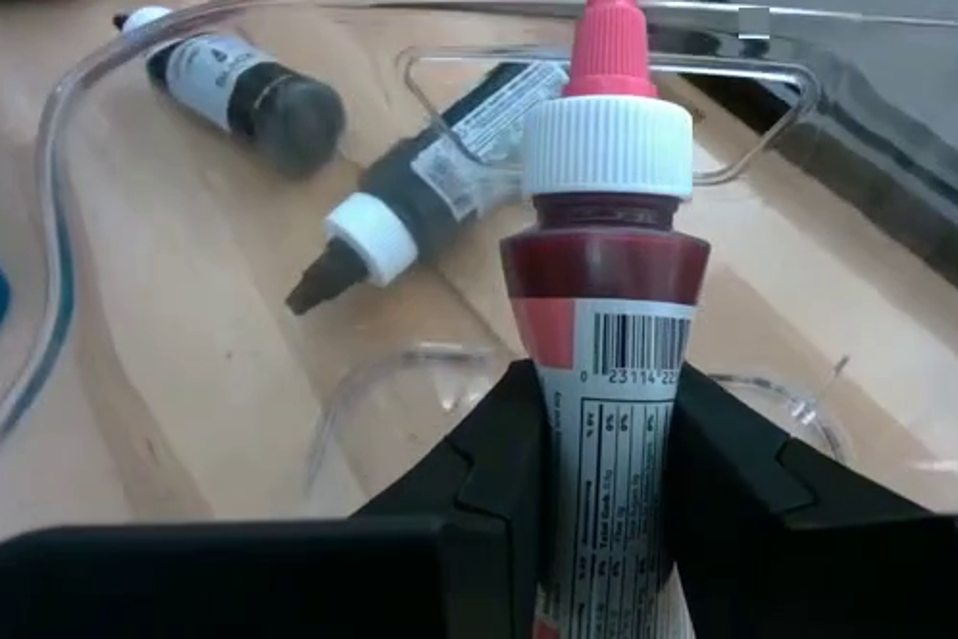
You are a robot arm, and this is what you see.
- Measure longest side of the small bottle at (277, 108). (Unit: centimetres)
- I make the small bottle at (277, 108) about 6.7 centimetres.
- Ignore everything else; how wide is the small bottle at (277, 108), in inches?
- Looks like 1.2 inches.
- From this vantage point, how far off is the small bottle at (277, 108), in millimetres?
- The depth is 209 millimetres.
